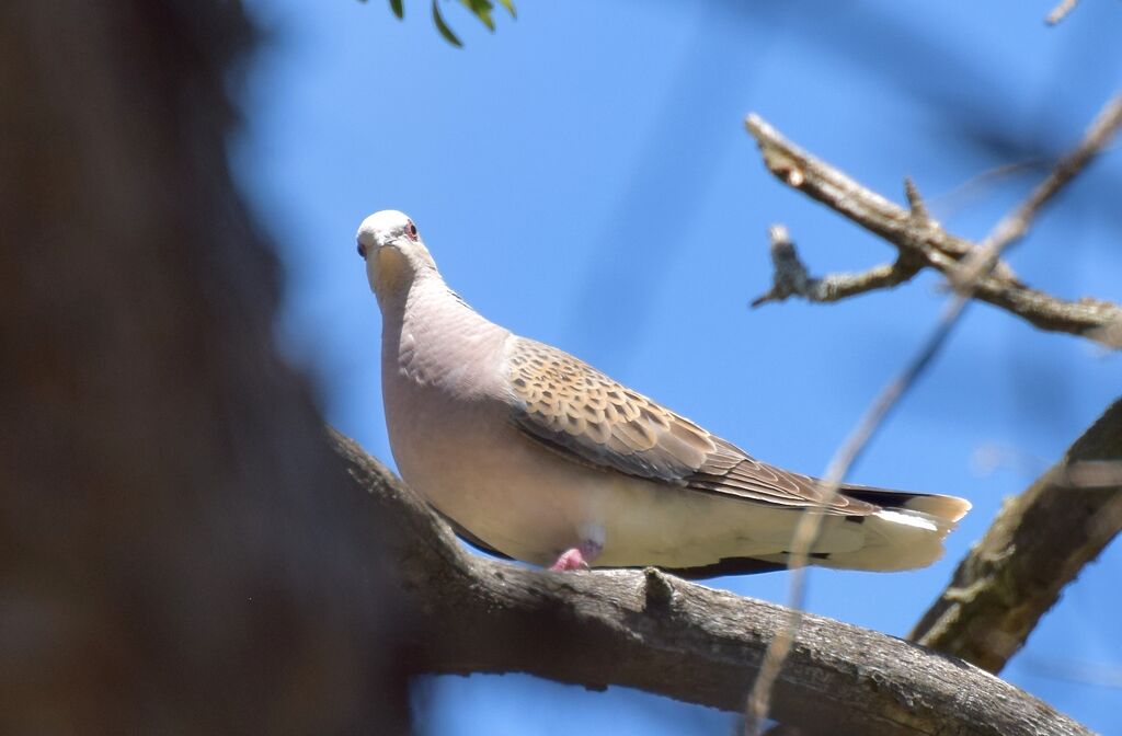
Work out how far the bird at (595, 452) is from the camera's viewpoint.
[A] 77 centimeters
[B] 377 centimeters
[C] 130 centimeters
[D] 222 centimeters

A

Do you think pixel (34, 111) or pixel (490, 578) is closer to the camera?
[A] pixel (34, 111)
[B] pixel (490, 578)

A

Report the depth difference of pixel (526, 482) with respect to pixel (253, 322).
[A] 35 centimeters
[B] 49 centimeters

A

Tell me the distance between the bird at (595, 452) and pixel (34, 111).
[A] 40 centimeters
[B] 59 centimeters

A

